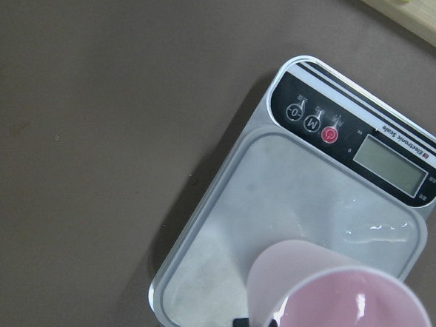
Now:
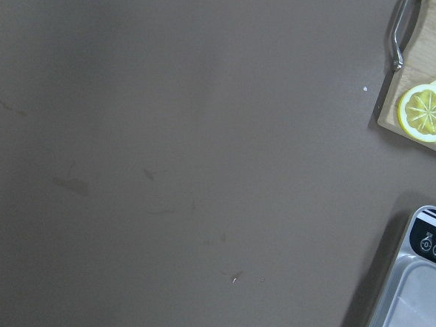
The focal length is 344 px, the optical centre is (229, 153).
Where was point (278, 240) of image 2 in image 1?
[85, 87]
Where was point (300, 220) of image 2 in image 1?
[120, 62]
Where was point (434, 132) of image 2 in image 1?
out of view
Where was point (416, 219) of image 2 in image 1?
[285, 74]
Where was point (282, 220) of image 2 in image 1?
[93, 58]
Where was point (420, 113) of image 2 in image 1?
out of view
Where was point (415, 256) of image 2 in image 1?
[273, 125]
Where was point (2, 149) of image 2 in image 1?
out of view
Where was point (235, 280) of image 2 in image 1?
[15, 134]
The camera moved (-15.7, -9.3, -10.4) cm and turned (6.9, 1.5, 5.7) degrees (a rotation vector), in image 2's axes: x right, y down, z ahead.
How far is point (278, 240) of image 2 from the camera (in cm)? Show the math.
Same point in image 1: (85, 87)
Lens distortion: small
With the camera's turn undone = (85, 87) rotated by (-6.9, -1.5, -5.7) degrees = (72, 144)
Disparity in x = 72 - 278 = -206 px
Pixels from centre = 72 - 229 = -157 px
Depth = (focal length * move right - pixels from centre * move ahead) / disparity = (344 * (-15.7) - (-157) * (-10.4)) / (-206) = (-5400.8 - 1632.8) / (-206) = -7033.6 / (-206) = 34.1 cm
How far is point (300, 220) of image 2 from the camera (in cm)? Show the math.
Same point in image 1: (120, 62)
Lens distortion: small
With the camera's turn undone = (120, 62) rotated by (-6.9, -1.5, -5.7) degrees = (106, 116)
Disparity in x = 106 - 300 = -194 px
Pixels from centre = 106 - 229 = -123 px
Depth = (focal length * move right - pixels from centre * move ahead) / disparity = (344 * (-15.7) - (-123) * (-10.4)) / (-194) = (-5400.8 - 1279.2) / (-194) = -6680 / (-194) = 34.4 cm
